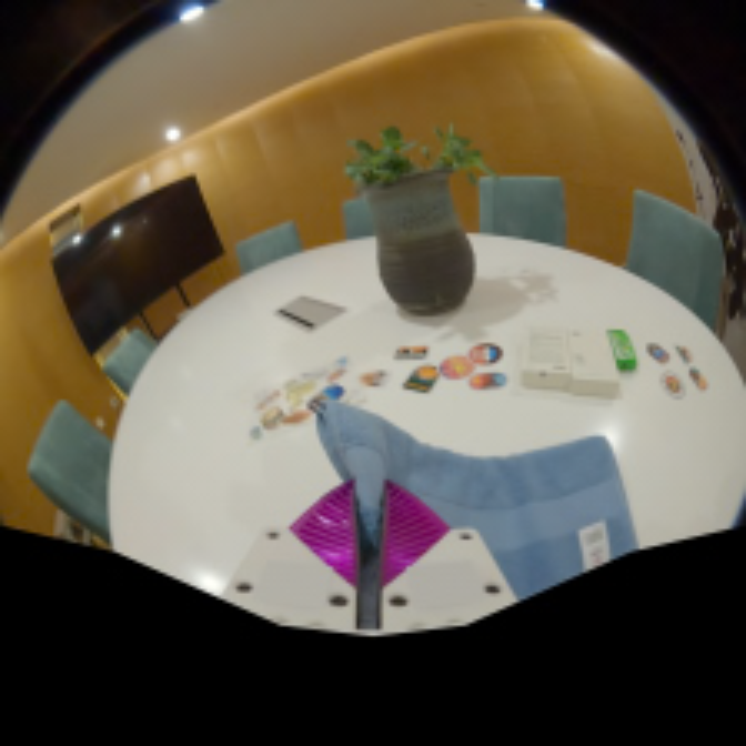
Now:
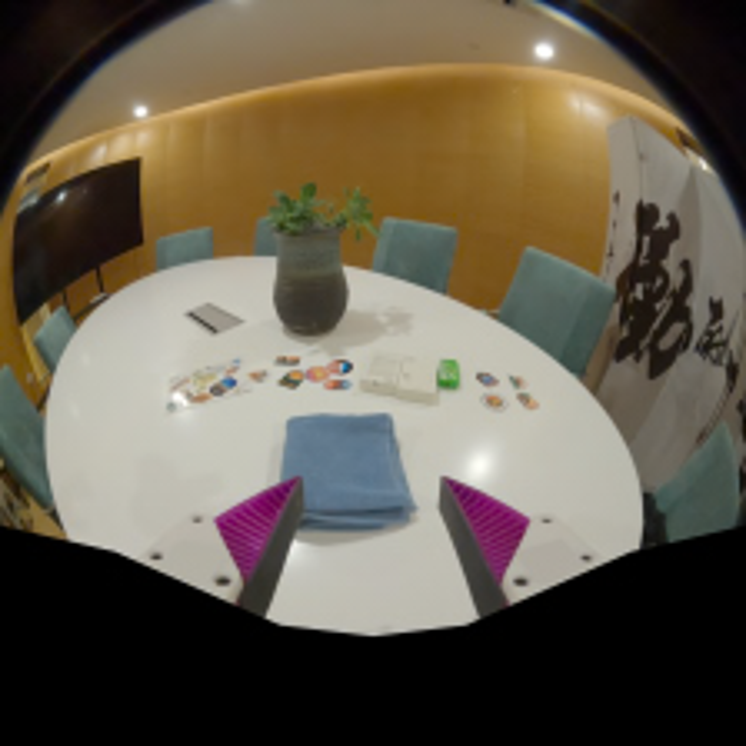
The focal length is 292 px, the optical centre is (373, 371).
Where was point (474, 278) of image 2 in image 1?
[581, 234]
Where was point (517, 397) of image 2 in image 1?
[690, 376]
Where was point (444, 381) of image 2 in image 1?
[621, 361]
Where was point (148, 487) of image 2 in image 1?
[224, 547]
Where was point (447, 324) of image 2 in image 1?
[594, 284]
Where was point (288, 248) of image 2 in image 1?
[385, 204]
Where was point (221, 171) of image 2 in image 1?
[288, 168]
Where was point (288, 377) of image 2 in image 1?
[416, 377]
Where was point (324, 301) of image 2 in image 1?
[448, 267]
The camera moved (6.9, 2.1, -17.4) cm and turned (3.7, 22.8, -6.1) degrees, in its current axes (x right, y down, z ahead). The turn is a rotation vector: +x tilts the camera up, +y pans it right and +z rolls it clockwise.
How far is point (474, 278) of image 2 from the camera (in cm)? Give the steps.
In image 1: (581, 234)
Lens distortion: too large to triangulate
Depth by eye ≈ 256.9 cm
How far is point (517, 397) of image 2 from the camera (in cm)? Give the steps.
In image 1: (690, 376)
Lens distortion: too large to triangulate
Depth by eye ≈ 58.8 cm
